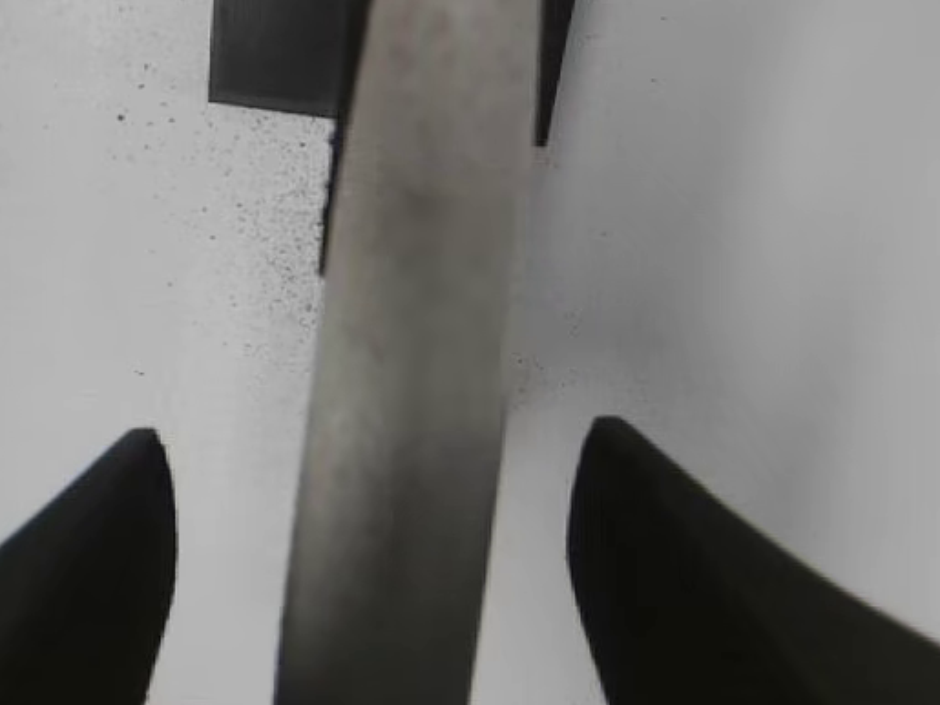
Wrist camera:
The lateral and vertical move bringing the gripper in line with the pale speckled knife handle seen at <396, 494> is 0.1 centimetres right and 2.8 centimetres up.
